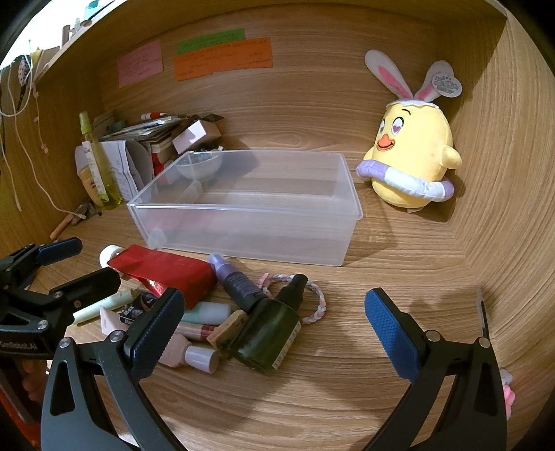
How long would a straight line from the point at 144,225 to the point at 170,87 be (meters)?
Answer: Straight line: 0.335 m.
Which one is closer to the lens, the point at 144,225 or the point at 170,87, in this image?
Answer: Closer: the point at 144,225
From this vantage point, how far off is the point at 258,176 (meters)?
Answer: About 0.342 m from the camera.
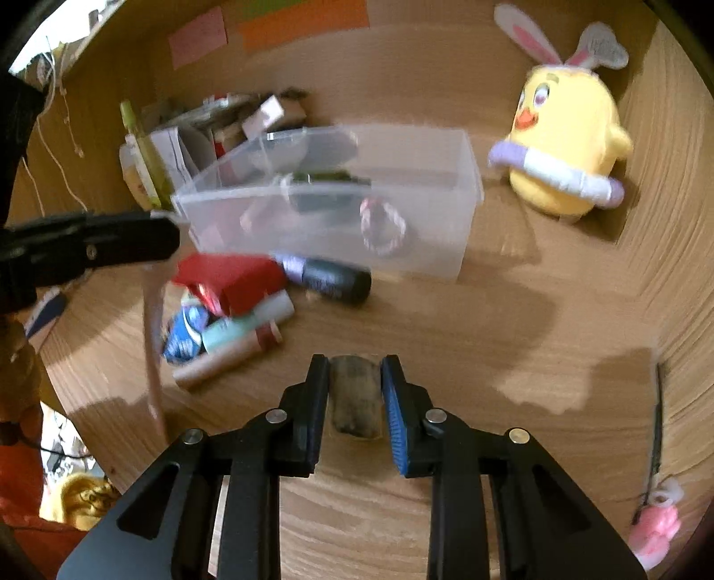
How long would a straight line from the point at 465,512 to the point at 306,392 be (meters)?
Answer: Straight line: 0.066 m.
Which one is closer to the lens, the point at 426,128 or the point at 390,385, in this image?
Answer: Closer: the point at 390,385
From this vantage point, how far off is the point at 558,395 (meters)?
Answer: About 0.127 m from the camera.
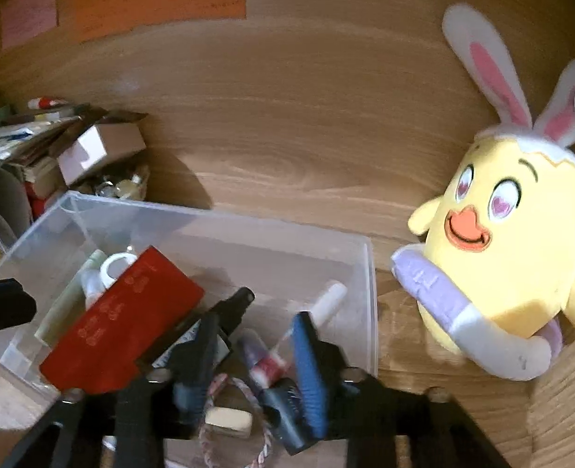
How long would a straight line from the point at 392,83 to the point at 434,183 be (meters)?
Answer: Straight line: 0.108 m.
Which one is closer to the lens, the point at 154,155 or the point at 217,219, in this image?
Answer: Closer: the point at 217,219
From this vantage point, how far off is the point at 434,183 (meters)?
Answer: About 0.264 m from the camera.
